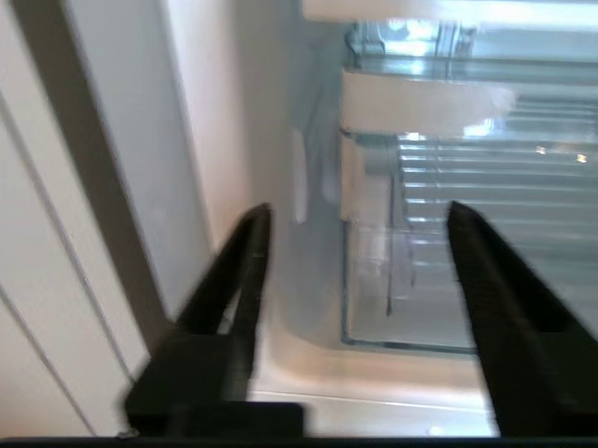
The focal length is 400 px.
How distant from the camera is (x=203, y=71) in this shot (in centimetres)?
14.6

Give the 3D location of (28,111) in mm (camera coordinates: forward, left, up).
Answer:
(171, 110, 46)

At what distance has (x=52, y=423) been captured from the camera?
32.2 centimetres

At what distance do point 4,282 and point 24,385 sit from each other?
105 millimetres

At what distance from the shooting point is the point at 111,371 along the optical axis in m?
0.277

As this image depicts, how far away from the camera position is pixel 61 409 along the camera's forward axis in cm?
30.8

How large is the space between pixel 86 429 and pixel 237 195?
26.0 centimetres

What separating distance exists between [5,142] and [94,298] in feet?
0.311

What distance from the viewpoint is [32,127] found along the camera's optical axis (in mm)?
174

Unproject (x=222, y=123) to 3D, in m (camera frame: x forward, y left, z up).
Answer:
(0.156, 0.029, 0.039)

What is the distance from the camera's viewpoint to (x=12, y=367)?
0.281 meters

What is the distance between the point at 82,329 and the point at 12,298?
0.041 meters

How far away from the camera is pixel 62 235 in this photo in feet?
0.695

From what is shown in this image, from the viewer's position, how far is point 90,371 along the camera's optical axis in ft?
0.913

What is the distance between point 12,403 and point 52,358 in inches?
3.01

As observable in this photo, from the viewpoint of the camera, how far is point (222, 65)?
14.7cm

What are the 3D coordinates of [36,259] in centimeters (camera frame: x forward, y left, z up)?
(22.2, 13.9, -1.9)
